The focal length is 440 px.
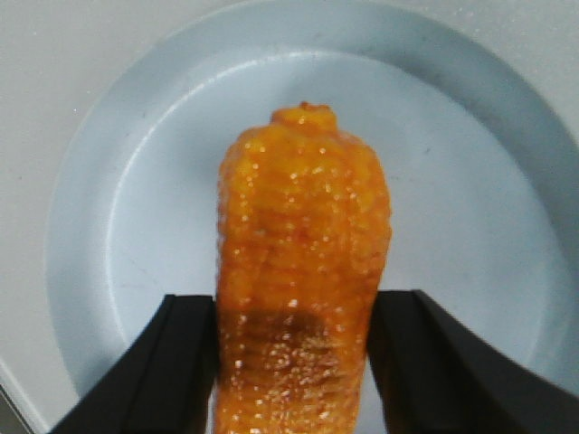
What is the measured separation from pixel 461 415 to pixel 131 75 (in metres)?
0.141

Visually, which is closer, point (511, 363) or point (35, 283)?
point (511, 363)

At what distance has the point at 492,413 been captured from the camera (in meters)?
0.071

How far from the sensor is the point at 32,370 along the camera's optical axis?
192mm

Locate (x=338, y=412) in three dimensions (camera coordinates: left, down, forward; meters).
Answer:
(-0.012, 0.048, 0.105)

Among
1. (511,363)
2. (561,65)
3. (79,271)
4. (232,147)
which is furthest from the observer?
(79,271)

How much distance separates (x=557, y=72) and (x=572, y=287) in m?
0.066

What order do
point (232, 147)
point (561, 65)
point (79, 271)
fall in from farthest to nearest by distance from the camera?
point (79, 271) > point (561, 65) > point (232, 147)

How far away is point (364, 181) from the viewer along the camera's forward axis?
0.102 meters

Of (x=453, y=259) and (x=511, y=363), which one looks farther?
(x=453, y=259)

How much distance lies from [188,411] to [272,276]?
0.105 ft

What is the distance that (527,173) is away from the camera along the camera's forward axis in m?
0.140

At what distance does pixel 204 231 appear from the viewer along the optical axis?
0.166 m

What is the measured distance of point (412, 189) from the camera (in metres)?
0.148

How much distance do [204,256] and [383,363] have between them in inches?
3.44

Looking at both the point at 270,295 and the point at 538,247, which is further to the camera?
the point at 538,247

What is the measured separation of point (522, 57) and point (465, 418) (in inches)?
4.30

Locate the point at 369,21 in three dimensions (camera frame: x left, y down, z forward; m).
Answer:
(-0.026, -0.059, 0.142)

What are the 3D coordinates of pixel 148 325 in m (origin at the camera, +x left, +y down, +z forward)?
(0.030, 0.025, 0.096)

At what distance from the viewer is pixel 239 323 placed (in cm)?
10.1

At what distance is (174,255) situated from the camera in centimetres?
17.0

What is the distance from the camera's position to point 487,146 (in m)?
0.141
